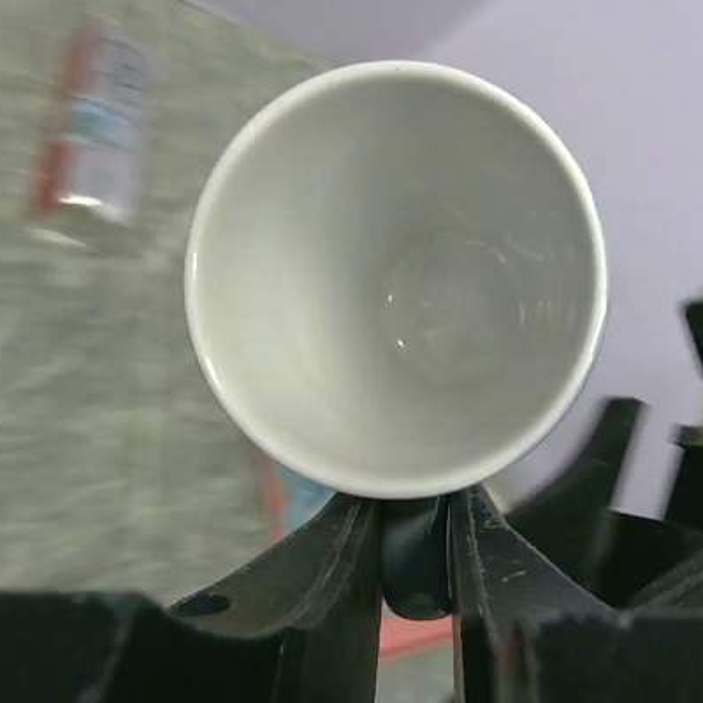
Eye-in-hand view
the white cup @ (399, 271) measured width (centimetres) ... 6
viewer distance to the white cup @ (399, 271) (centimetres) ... 14
